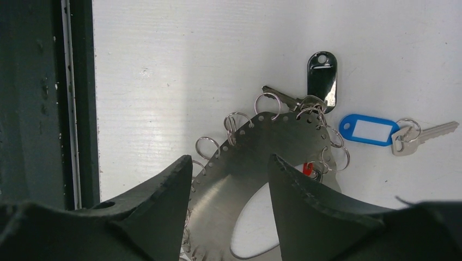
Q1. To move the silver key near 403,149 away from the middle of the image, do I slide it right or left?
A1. Right.

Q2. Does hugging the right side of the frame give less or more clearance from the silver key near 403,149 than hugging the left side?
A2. Less.

